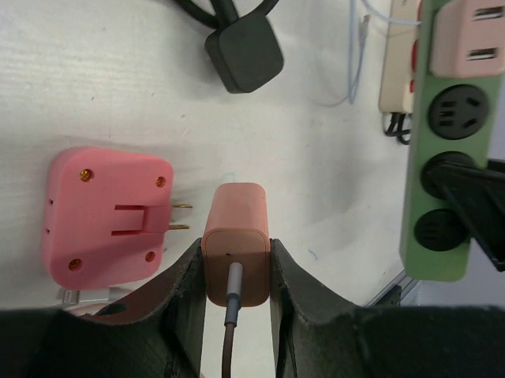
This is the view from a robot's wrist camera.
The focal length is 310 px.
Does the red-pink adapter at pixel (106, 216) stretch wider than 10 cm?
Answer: No
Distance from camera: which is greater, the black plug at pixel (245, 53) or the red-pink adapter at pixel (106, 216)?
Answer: The black plug
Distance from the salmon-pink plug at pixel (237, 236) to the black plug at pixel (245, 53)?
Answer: Approximately 10.2 cm
